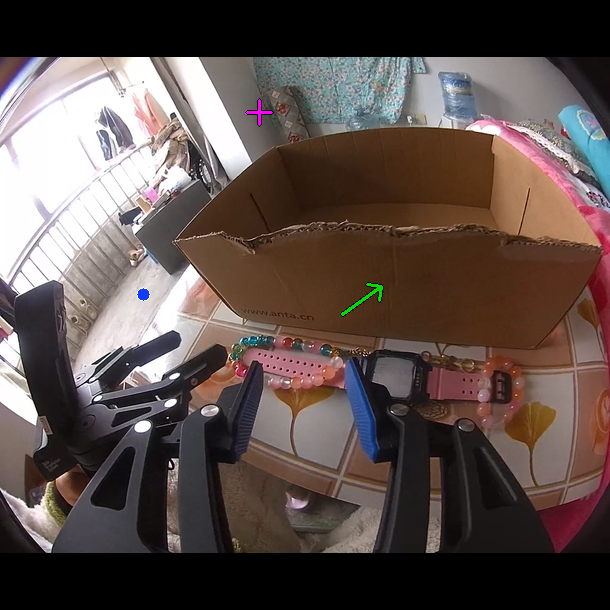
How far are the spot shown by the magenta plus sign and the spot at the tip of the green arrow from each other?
about 2.068 meters
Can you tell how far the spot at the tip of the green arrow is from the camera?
about 0.132 meters
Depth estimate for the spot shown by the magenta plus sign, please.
about 1.394 meters
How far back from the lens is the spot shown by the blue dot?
about 1.472 meters
